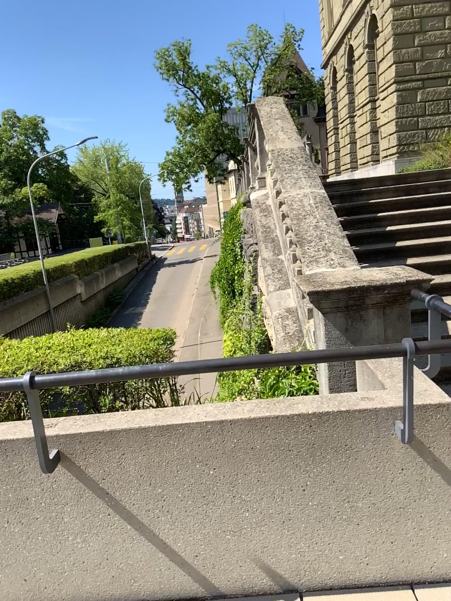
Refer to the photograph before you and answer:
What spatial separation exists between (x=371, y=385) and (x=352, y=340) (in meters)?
0.58

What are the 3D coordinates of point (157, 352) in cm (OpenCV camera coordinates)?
(-40, 35, 302)

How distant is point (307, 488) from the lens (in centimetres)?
198

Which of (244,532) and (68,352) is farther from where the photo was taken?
(68,352)

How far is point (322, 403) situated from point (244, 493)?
47cm

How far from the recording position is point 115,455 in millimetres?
1977

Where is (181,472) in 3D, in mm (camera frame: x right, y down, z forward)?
(-173, 705, 1979)

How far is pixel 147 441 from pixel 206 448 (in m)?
0.23

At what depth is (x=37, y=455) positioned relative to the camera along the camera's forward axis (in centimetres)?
197

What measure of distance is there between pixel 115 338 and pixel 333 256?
148 cm

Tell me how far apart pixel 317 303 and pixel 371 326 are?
333 millimetres

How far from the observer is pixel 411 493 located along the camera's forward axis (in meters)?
1.99

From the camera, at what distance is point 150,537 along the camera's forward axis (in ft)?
6.68

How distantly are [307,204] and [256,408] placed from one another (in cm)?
220

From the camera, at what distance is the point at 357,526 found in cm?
201

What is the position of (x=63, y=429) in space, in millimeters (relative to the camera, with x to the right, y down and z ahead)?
(-637, 537, 1979)

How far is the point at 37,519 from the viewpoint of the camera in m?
2.03

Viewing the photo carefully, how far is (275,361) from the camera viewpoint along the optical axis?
5.05ft

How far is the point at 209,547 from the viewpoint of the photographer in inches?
80.4

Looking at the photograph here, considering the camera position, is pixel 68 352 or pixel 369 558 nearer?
pixel 369 558
